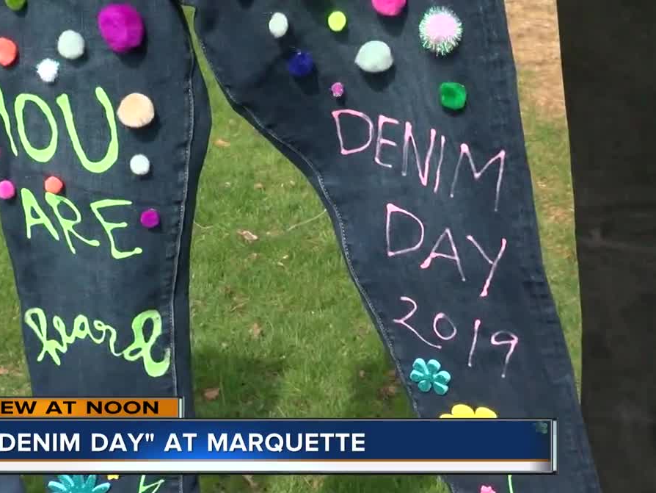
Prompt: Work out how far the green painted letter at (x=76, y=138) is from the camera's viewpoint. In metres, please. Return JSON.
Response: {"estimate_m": 1.51}

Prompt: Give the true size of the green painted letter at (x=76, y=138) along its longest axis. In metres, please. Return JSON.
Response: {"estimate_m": 0.08}

